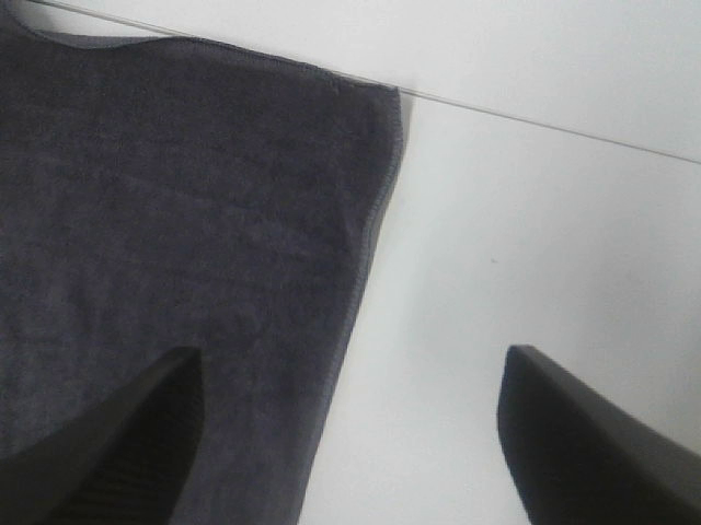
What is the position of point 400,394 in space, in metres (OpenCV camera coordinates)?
(0.029, 0.090, 0.326)

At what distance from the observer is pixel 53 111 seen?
359 mm

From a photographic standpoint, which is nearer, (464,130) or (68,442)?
(68,442)

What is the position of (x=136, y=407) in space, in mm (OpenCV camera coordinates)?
(-34, 26, 89)

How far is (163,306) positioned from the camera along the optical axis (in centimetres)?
33.8

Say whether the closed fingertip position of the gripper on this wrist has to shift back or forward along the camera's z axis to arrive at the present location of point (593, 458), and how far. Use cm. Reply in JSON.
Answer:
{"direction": "back", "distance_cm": 3.9}

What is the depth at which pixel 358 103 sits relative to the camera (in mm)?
352

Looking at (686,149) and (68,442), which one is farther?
(686,149)

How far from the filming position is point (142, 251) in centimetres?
34.4

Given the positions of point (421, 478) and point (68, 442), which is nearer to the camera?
point (68, 442)

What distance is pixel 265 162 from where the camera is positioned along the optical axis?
13.72 inches

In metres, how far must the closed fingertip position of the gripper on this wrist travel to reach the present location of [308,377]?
0.21

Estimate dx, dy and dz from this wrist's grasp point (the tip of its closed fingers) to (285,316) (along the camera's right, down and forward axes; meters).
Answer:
(-0.040, 0.013, 0.213)

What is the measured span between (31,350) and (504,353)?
0.28 m

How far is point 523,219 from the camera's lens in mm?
338

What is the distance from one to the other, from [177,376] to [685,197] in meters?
0.33

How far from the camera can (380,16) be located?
36.2 centimetres

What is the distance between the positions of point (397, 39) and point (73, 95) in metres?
0.21

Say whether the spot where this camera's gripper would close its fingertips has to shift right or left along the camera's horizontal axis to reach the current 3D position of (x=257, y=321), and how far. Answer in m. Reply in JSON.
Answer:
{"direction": "left", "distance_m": 0.057}

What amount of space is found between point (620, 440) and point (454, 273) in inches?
10.05

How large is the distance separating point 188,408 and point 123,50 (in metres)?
0.32

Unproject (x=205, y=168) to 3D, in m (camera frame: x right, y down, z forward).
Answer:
(-0.093, -0.048, 0.350)

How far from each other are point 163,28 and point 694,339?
383 millimetres

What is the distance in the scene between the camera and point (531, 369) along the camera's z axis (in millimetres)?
105

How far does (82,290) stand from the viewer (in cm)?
34.1
